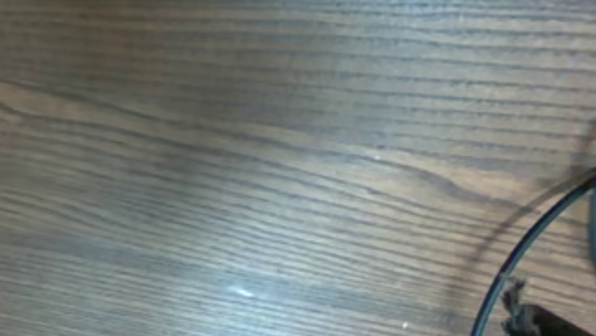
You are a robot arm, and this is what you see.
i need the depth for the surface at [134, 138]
25.9 cm.
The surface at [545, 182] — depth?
27.9 cm.
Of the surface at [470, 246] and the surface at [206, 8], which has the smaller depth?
The surface at [206, 8].
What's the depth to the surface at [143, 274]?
28.5 cm.
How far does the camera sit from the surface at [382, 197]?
27.7 cm.
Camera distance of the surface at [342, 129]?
26.4 cm.
